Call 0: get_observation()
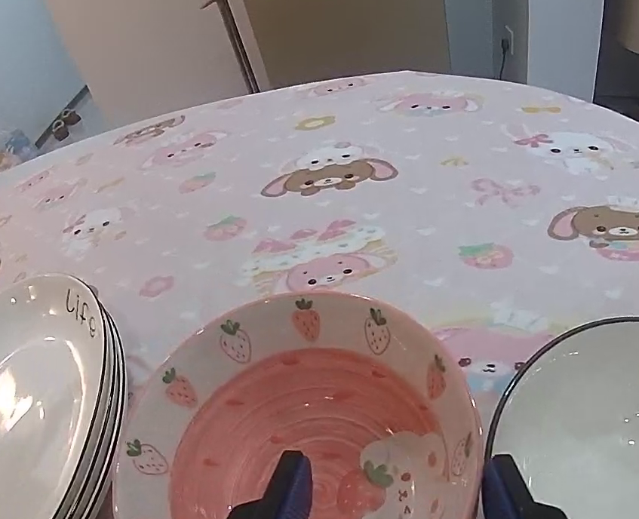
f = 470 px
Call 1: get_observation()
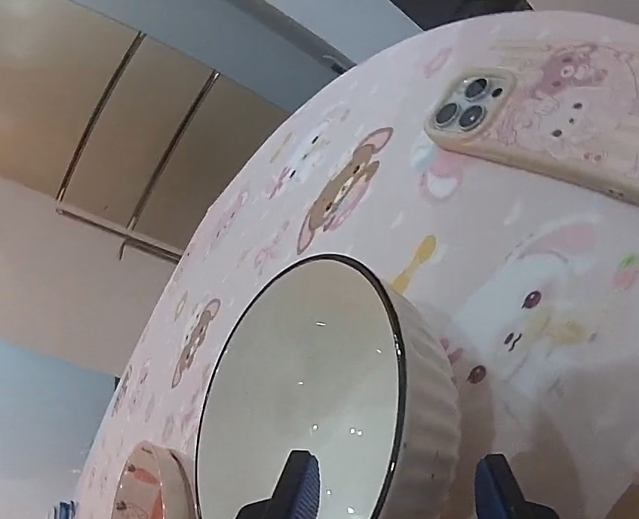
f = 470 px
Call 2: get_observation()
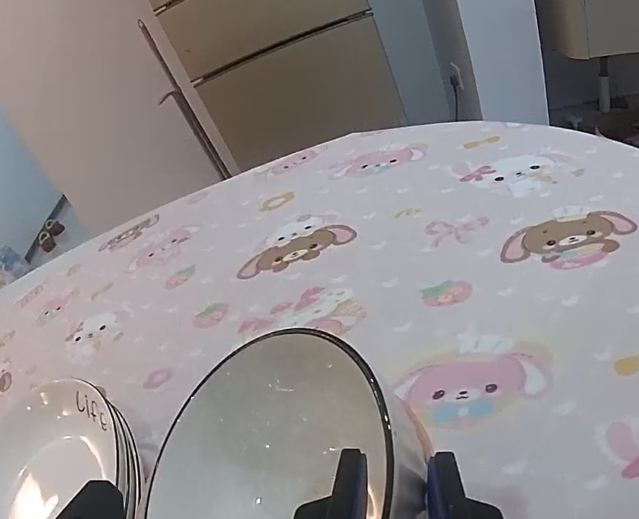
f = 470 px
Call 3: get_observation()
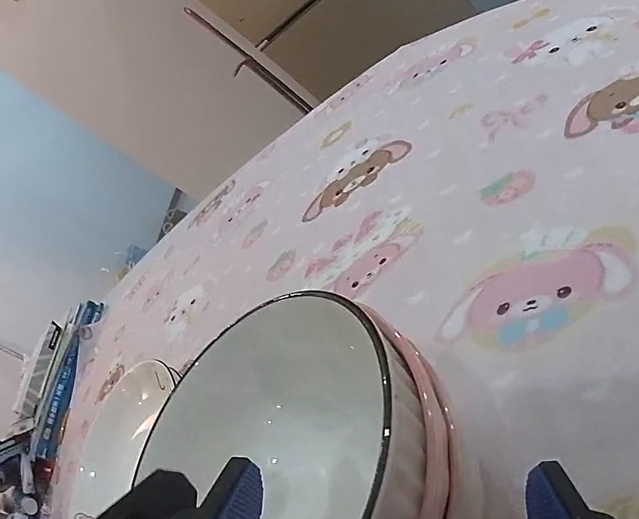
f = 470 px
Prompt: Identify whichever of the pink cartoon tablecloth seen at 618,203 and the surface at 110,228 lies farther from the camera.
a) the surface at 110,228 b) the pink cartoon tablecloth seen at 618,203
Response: a)

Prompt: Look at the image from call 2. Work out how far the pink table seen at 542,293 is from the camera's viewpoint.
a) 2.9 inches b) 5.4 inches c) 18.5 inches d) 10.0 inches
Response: d)

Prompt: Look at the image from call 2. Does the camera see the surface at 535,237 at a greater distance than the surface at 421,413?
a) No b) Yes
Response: b)

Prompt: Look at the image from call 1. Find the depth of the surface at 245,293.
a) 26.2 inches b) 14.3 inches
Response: b)

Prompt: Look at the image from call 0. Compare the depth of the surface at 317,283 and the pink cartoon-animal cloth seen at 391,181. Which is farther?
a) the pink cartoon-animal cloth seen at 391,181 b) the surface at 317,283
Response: a)

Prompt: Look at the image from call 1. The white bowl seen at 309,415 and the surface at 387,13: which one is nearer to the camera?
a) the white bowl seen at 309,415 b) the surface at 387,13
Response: a)

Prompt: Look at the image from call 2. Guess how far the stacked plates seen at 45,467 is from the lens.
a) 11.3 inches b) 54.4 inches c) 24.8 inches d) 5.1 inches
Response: a)

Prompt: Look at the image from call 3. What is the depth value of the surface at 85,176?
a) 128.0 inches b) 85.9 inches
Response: a)

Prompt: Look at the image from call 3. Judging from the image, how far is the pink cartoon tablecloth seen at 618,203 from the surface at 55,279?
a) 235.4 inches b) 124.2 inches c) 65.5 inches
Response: b)

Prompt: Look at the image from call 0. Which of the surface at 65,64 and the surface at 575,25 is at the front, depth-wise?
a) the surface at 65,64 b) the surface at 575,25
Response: b)

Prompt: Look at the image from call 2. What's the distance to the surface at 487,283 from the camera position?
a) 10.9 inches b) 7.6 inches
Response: a)

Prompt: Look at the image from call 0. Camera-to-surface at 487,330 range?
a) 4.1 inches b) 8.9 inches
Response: b)

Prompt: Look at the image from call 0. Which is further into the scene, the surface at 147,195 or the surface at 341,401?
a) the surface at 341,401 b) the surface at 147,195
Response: b)

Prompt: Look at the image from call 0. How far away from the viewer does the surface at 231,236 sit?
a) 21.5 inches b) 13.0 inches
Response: b)

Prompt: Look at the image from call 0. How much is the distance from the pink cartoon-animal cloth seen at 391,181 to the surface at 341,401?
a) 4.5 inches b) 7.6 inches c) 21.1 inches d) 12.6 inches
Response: b)

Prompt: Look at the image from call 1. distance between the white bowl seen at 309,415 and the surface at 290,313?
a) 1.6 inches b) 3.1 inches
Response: a)

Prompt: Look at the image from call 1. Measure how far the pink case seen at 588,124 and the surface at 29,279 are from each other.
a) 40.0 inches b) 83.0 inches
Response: b)

